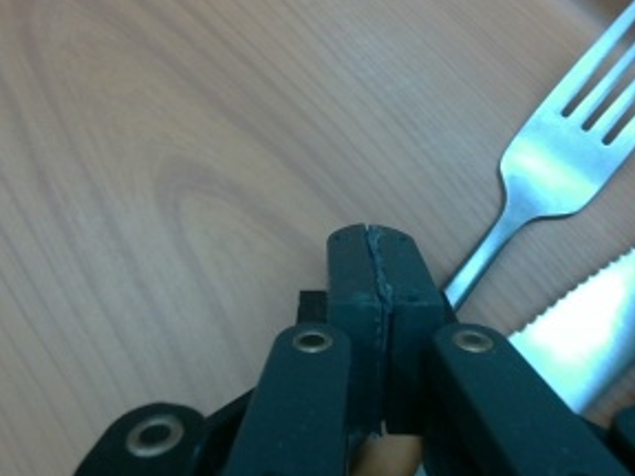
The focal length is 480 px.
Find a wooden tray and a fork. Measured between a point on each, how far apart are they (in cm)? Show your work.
Wooden tray: at (133, 128), depth ~ 13.1 cm
Fork: at (572, 146), depth ~ 11.9 cm
Gap in the image plane ~ 11.4 cm
Depth gap = 13.1 - 11.9 = 1.2 cm
Distance = sqrt(gap in the image plane**2 + depth gap**2) = sqrt(11.4**2 + 1.2**2) = 11.5 cm
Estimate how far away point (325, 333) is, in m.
0.072
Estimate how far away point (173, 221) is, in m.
0.122
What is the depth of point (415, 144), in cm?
12.3
